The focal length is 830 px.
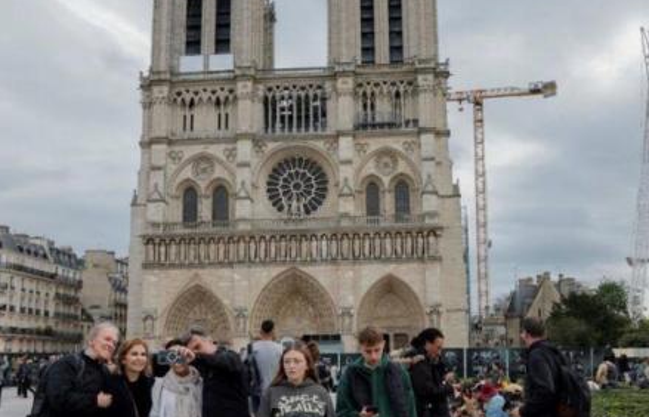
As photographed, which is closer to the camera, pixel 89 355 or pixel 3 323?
pixel 89 355

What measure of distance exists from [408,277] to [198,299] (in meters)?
10.8

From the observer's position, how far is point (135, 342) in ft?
17.7

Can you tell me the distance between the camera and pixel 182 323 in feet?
140

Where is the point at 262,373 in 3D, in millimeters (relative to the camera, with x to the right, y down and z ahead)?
(-567, 1507, 7537)

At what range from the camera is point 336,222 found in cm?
4187

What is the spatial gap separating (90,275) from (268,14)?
86.2ft

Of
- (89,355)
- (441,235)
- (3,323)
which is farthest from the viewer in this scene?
(3,323)

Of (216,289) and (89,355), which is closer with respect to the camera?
(89,355)

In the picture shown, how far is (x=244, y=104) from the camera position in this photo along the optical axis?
1699 inches

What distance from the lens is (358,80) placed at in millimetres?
43382

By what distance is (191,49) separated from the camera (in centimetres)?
4559

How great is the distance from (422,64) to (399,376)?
3802 cm

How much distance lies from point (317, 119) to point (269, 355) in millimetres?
36747

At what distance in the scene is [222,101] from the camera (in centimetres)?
4397

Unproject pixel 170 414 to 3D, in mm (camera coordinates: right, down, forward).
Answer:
(-1030, 1383, 5532)

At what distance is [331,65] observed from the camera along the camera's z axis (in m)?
43.8

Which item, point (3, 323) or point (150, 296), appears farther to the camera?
point (3, 323)

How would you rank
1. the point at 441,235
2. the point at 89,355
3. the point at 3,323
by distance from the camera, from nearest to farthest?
the point at 89,355 → the point at 441,235 → the point at 3,323

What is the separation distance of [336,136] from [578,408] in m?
37.8

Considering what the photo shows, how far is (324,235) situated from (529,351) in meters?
36.1

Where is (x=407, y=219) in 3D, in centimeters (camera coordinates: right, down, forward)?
(421, 56, 4189)

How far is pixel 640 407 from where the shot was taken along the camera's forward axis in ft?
31.7
